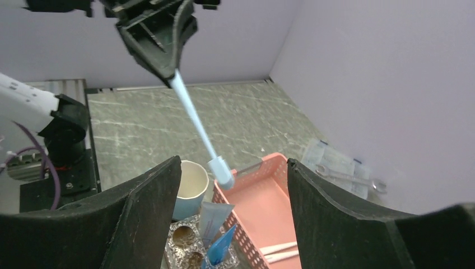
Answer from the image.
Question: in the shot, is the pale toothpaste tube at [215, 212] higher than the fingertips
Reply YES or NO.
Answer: NO.

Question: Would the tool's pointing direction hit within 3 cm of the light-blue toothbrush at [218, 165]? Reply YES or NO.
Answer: NO.

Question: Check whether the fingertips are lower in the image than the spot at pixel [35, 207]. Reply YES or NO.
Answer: NO.

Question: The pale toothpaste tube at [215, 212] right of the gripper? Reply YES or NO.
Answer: NO.

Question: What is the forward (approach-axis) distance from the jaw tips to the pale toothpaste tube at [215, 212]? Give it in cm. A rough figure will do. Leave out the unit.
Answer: 6

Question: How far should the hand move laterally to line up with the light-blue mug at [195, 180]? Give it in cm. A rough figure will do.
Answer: left by 9

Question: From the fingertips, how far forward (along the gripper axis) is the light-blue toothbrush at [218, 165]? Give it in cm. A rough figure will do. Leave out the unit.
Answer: 4

